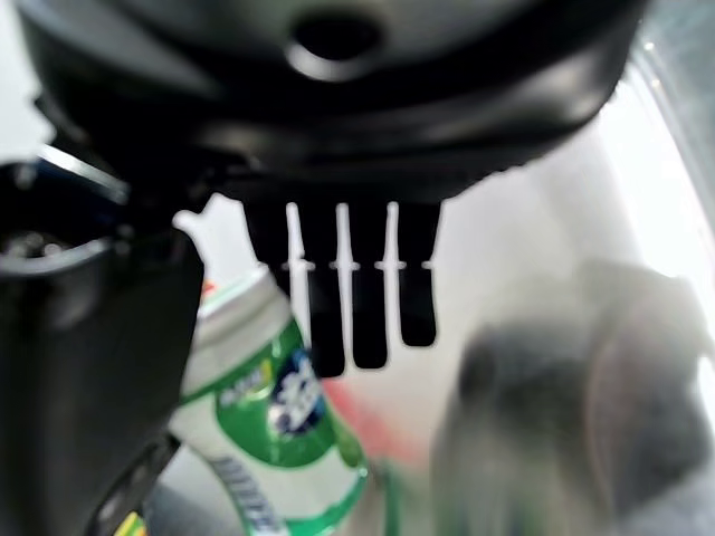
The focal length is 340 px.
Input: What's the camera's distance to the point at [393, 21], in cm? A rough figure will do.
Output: About 4 cm from the camera.
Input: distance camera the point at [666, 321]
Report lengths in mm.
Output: It's 124 mm away.
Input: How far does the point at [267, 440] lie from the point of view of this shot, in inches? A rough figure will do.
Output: 3 in, roughly.
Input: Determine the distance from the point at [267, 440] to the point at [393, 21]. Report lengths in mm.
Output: That's roughly 91 mm.
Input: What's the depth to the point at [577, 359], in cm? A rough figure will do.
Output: 10 cm.
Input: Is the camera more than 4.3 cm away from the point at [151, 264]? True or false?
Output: True
